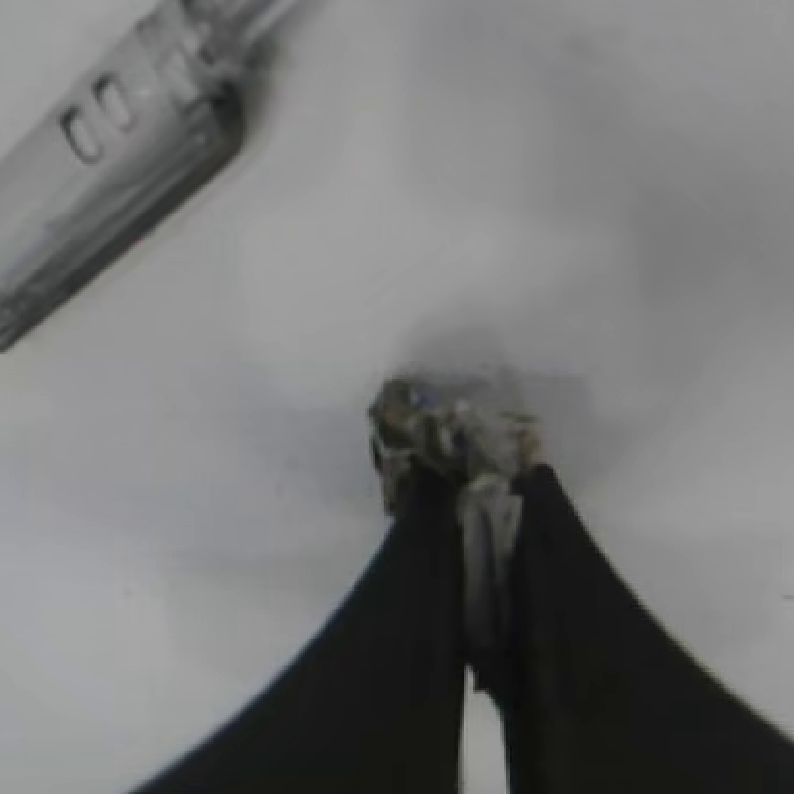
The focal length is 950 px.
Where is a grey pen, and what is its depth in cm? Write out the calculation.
Location: (82, 236)
Endpoints: (60, 103), (170, 214)
Apparent size = sqrt((170 - 60)**2 + (214 - 103)**2) = 156 px
Physical size ~ 1.6 cm
Depth = focal length * physical size / apparent size = 950 * 1.6 / 156 = 9.7 cm
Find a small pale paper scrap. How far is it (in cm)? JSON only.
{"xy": [451, 418], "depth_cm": 11.5}
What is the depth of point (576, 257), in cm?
11.2
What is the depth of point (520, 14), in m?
0.100
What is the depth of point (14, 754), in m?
0.146
